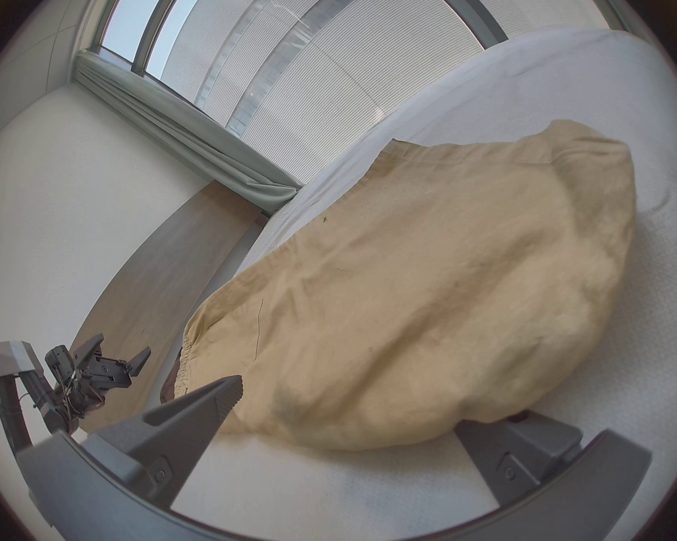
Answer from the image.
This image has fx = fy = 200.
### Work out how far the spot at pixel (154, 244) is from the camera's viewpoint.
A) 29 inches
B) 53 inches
A) 29 inches

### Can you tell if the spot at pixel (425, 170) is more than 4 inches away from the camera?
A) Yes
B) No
A) Yes

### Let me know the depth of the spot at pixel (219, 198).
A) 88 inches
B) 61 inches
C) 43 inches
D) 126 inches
C) 43 inches

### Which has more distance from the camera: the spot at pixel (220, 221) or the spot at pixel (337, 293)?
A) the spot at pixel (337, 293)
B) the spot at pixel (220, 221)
B) the spot at pixel (220, 221)

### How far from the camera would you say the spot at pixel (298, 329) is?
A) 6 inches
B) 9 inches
A) 6 inches

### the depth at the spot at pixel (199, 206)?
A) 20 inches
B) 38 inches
B) 38 inches

